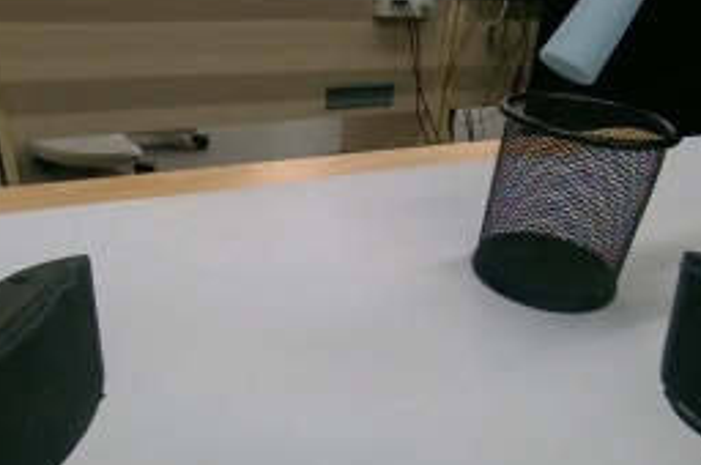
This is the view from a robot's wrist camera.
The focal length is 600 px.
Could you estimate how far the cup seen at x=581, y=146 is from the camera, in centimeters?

Roughly 28.0 cm.

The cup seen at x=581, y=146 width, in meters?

Around 0.075 m, I'd say.

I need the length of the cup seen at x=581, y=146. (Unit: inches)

It's about 4.9 in long.

